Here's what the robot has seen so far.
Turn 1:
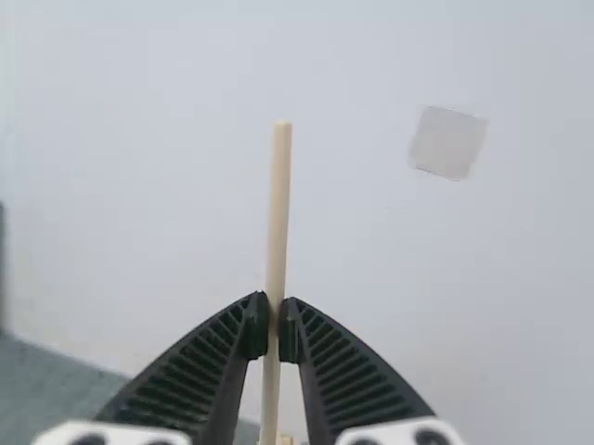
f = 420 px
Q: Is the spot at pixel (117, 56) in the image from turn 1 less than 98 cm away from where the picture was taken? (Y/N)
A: Y
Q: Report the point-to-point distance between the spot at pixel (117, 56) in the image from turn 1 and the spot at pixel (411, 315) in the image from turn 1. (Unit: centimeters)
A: It's about 40.8 cm.
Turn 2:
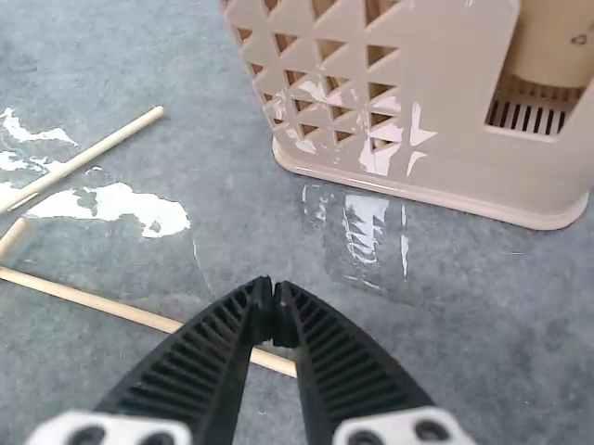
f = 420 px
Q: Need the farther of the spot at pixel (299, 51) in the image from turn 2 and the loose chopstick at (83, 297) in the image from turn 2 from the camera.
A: It would be the loose chopstick at (83, 297) in the image from turn 2.
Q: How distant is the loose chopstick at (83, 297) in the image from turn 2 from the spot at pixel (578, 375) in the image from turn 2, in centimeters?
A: My estimate is 21.3 cm.
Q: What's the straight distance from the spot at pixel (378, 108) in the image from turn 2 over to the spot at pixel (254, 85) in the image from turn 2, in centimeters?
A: 5.0 cm
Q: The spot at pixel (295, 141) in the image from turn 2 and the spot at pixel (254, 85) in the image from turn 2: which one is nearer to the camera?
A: The spot at pixel (254, 85) in the image from turn 2 is closest.
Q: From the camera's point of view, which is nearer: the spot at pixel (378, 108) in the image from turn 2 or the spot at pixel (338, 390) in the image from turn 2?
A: the spot at pixel (338, 390) in the image from turn 2
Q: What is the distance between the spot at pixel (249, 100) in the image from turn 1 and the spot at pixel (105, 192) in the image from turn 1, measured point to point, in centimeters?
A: I'd say 20.5 cm.
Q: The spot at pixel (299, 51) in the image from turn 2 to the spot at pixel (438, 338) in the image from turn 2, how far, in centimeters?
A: About 12.0 cm.
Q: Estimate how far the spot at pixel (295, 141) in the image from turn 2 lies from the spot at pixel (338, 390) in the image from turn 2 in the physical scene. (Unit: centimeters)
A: Looks like 12.9 cm.
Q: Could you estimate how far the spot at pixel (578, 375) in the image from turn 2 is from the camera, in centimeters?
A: Around 15.3 cm.
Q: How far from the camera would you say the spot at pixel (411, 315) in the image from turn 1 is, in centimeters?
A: About 43.3 cm.
